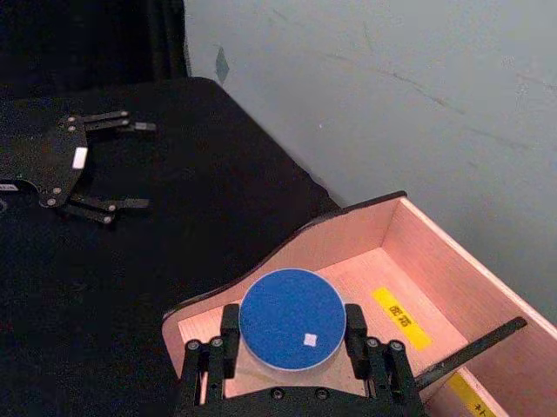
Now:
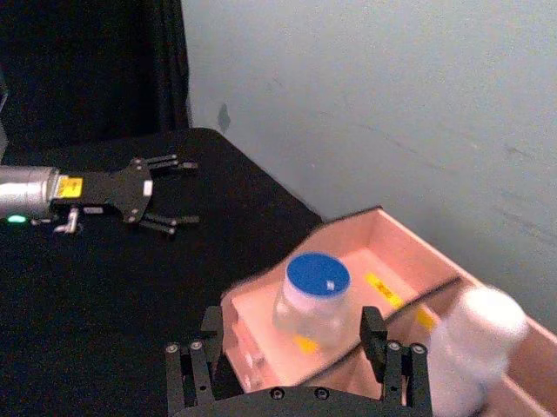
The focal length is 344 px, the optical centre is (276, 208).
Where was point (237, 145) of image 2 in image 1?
[236, 98]
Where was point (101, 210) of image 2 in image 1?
[14, 187]
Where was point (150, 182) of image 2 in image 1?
[84, 150]
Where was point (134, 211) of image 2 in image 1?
[56, 191]
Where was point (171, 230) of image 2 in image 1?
[108, 218]
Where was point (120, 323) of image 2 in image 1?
[54, 328]
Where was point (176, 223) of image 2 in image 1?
[115, 208]
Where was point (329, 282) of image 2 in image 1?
[308, 334]
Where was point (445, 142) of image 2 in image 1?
[513, 99]
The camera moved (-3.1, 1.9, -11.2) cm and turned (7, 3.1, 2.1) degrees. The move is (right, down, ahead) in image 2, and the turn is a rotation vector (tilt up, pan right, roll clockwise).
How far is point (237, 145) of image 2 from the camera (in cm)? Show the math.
In image 1: (236, 98)
Lens distortion: small
Without the rotation = (236, 98) rotated by (-7, -3.1, -2.1) degrees = (215, 144)
Shift in x = 215 - 237 = -22 px
Pixels from centre = 215 - 276 = -61 px
Depth = (focal length × move right - pixels from centre × move ahead) / shift = (344 × (-3.1) - (-61) × (-11.2)) / (-22) = (-1066.4 - 683.2) / (-22) = -1749.6 / (-22) = 79.5 cm
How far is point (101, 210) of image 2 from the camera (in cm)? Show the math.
In image 1: (14, 187)
Lens distortion: small
Without the rotation = (14, 187) rotated by (-7, -3.1, -2.1) degrees = (-17, 240)
Shift in x = -17 - 101 = -118 px
Pixels from centre = -17 - 276 = -293 px
Depth = (focal length × move right - pixels from centre × move ahead) / shift = (344 × (-3.1) - (-293) × (-11.2)) / (-118) = (-1066.4 - 3281.6) / (-118) = -4348 / (-118) = 36.8 cm
